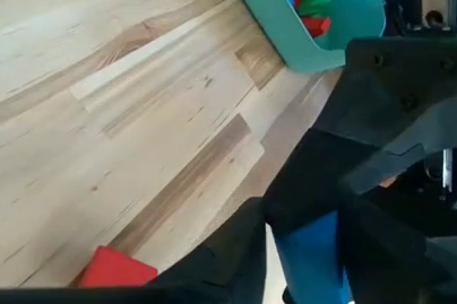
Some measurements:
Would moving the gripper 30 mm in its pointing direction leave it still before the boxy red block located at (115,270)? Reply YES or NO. YES
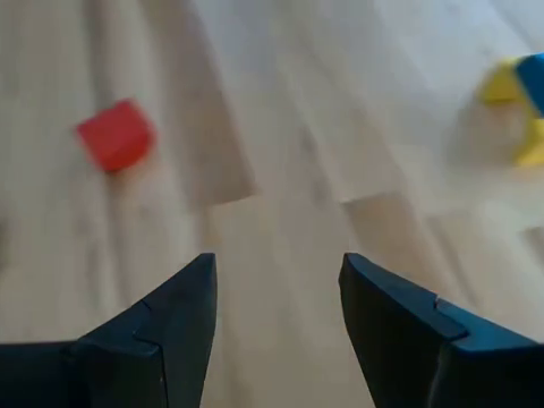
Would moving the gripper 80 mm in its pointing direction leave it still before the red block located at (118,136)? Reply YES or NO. YES
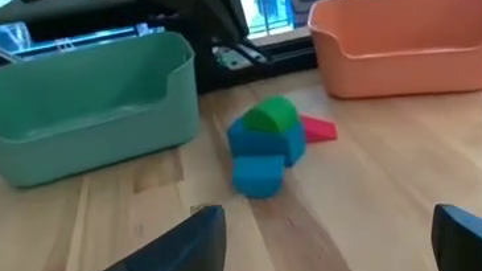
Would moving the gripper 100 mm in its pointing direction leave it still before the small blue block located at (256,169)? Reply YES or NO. YES
